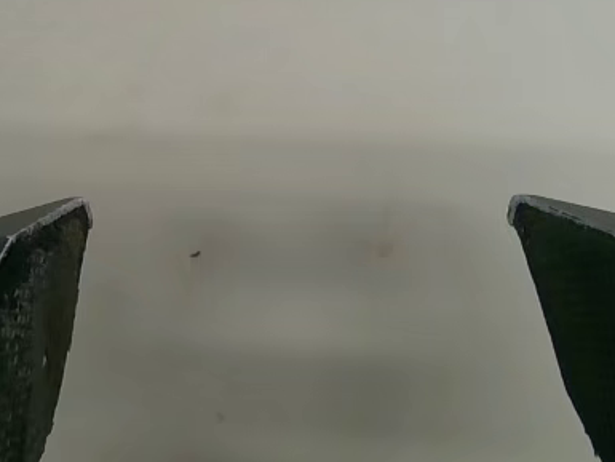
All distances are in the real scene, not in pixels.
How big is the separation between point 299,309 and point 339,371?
1.6cm

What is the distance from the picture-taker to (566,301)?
0.297 ft

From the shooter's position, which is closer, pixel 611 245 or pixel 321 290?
pixel 611 245

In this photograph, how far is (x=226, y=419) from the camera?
0.355 ft

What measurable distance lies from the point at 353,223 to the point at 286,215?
0.050ft

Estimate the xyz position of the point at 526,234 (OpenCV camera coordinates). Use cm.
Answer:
(3.4, 0.0, 10.1)

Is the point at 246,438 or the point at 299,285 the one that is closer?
the point at 246,438

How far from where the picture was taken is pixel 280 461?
10.2 centimetres

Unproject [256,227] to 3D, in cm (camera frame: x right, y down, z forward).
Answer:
(-1.2, -0.1, 13.9)

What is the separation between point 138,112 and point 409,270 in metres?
0.082

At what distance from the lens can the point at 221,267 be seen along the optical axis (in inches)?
5.20

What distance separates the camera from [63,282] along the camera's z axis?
8.7cm

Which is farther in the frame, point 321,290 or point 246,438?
point 321,290

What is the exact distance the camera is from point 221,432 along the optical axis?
10.6 centimetres

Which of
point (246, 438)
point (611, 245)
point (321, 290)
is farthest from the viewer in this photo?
point (321, 290)

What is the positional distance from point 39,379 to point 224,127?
0.313 feet

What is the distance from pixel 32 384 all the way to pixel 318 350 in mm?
60

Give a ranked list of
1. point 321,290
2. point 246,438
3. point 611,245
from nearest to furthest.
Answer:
1. point 611,245
2. point 246,438
3. point 321,290

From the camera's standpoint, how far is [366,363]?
0.118 meters

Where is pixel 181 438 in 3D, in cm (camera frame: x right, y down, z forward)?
(-2.1, 3.4, 10.3)

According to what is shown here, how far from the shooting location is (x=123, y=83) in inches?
6.58

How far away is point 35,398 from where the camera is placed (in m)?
0.074
